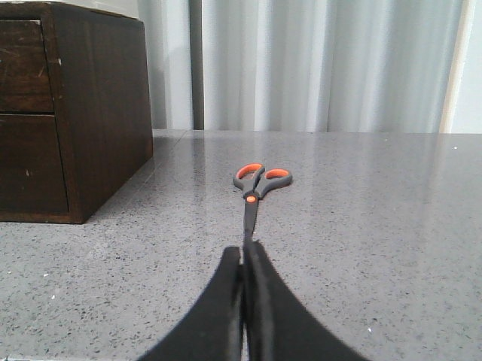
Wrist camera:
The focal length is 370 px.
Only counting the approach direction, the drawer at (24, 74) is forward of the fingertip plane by 238 mm.
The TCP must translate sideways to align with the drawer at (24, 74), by 193 mm left.
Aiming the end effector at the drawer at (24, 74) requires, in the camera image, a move up.
